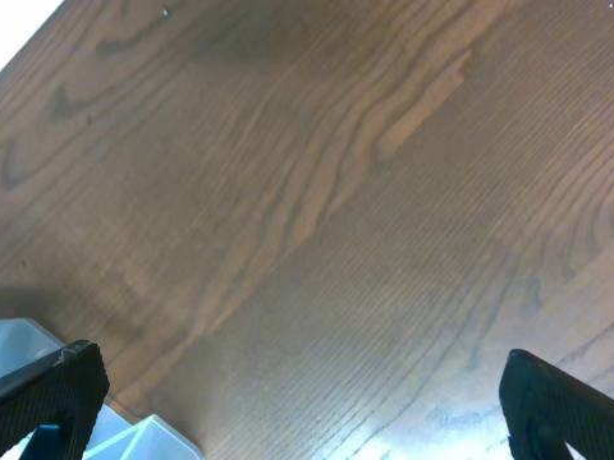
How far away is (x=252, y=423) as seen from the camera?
37.1cm

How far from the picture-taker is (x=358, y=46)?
0.374 metres

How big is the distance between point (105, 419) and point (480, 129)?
16.86 inches

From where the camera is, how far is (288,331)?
1.216ft

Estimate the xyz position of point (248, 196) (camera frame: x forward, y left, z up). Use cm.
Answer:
(38.0, 5.3, 3.1)

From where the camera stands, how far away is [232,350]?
37.6 cm

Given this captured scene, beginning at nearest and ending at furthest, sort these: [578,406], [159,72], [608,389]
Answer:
[578,406] < [608,389] < [159,72]

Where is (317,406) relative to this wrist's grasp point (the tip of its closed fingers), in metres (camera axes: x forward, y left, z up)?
(0.270, -0.012, -0.121)

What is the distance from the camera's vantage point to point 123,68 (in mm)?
400

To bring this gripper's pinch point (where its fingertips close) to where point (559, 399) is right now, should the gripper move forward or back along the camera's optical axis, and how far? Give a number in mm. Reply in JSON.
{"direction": "back", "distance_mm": 20}

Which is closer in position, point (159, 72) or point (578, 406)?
point (578, 406)

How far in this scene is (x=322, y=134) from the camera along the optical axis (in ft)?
1.229

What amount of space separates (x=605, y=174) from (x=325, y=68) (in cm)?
25.4

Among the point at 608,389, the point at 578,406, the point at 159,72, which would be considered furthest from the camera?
the point at 159,72

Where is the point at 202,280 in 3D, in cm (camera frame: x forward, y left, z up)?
(38.2, 9.6, -4.7)

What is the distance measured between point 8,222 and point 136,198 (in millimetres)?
140

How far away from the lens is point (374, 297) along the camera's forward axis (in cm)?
36.4

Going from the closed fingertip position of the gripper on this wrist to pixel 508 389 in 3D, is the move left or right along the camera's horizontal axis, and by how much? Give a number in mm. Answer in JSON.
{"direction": "right", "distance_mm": 47}

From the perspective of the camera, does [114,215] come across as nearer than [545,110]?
No

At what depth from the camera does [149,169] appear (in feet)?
1.287

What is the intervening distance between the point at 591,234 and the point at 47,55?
534 mm

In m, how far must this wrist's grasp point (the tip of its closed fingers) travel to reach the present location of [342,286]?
0.275

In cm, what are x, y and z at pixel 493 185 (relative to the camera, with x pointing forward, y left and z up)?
(35.6, -15.8, 3.8)

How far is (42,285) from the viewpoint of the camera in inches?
15.75

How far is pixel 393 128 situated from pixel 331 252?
12.2 centimetres

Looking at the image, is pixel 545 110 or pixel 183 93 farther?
pixel 183 93

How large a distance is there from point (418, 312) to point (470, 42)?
23.9 cm
